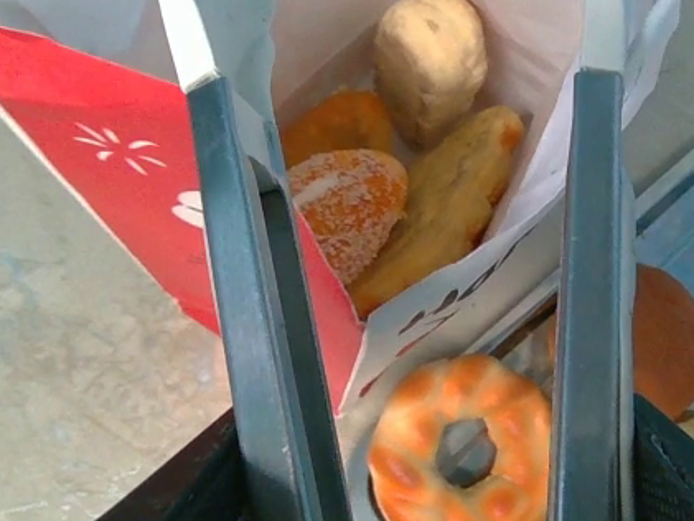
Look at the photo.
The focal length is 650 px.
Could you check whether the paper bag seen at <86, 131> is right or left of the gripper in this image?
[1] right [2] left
2
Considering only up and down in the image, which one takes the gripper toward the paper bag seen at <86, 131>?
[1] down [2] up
2
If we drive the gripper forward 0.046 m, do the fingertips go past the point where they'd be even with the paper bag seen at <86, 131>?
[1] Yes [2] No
2
